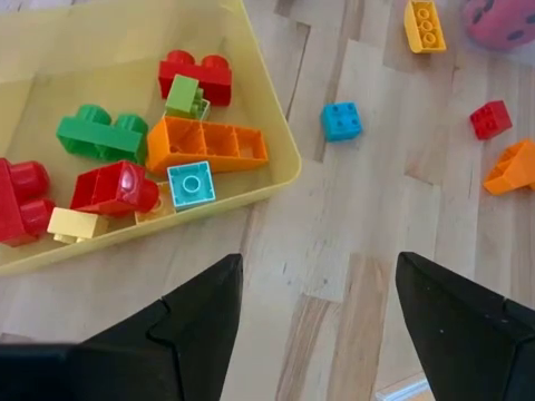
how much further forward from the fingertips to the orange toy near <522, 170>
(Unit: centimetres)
26.8
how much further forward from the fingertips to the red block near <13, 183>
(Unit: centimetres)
16.7
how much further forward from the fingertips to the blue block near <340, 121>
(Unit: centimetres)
26.6
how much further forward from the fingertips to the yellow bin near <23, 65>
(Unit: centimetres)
24.3
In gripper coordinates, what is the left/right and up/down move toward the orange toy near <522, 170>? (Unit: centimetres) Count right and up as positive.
(23.1, -4.0)
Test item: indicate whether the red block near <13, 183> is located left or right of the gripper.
left
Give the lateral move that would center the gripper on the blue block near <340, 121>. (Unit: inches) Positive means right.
1.5
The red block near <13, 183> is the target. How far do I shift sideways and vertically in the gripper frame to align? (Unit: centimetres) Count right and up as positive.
(-22.5, -2.4)
